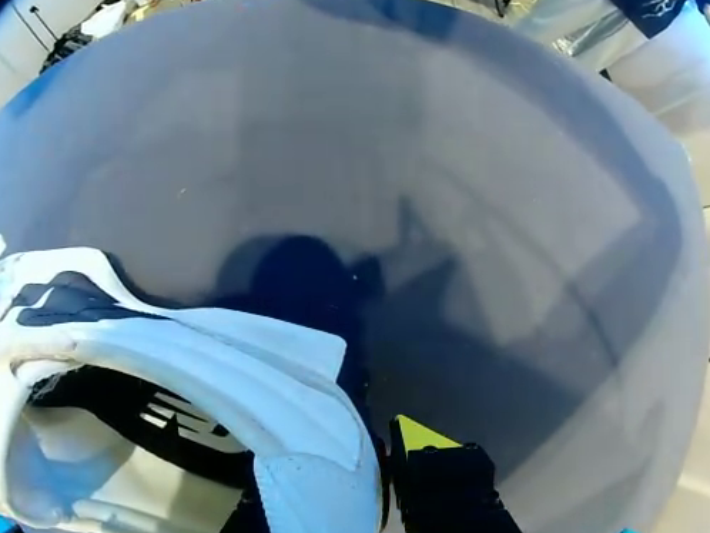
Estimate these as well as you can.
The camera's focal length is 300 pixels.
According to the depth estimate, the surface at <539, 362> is 171 mm from the camera.
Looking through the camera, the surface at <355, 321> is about 161 mm away.
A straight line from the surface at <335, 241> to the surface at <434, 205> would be 63 mm long.
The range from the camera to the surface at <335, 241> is 165 mm.
